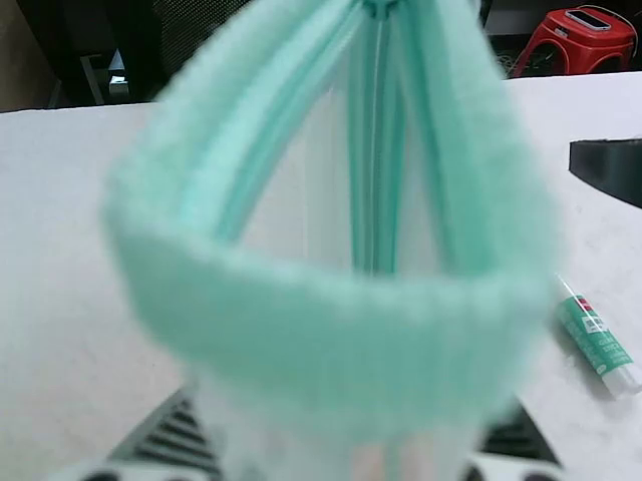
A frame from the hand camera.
Could you check which is nearer to the camera, the green-and-white pen at column 597, row 344 or the spot at column 44, row 445? Answer: That would be the spot at column 44, row 445.
Is the spot at column 118, row 313 at less than 40 cm from the camera? Yes or no? Answer: Yes.
Depth of the spot at column 115, row 328 from the viewer? (in centimetres) Answer: About 26.8 cm from the camera.
What's the camera's distance to the spot at column 120, row 429? (in centimetres) Answer: 22.7 cm from the camera.
Next, the distance between the green-and-white pen at column 597, row 344 and the spot at column 118, row 313. (in centimetres) Answer: Best guess: 27.9 cm.
I want to know how far the spot at column 105, row 310 is from the camera. (in centimetres) Answer: Somewhere near 27.7 cm.
the depth at the spot at column 610, row 100? (in centimetres) Answer: I'd estimate 47.7 cm.
